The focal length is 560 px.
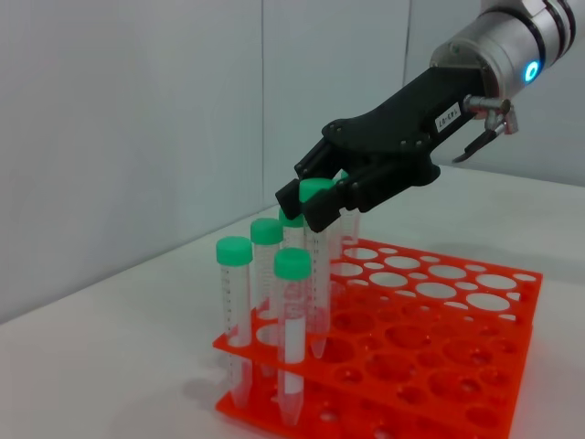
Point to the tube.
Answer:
(317, 273)

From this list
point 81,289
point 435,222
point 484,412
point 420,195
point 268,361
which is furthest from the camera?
point 420,195

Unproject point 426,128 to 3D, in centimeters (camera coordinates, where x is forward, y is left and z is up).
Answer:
(34.8, -8.7, 5.8)

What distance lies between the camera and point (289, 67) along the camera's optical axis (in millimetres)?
700

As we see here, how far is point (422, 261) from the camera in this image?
46.6cm

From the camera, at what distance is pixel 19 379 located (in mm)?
399

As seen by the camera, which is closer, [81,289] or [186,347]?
[186,347]

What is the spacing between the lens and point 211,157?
624 millimetres

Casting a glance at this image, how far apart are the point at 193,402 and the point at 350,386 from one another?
0.395 feet

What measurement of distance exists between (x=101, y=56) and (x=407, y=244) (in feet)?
1.222

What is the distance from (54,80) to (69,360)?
0.222 meters

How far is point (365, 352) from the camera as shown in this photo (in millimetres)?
346

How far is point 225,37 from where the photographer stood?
0.597 metres

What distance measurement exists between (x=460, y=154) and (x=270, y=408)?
27.33 inches

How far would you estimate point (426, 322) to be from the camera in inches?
15.05

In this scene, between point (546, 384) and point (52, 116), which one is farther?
point (52, 116)

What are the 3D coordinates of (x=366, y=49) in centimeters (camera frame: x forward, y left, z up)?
(84.4, -12.0, 26.0)

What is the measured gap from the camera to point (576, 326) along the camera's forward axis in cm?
47.4
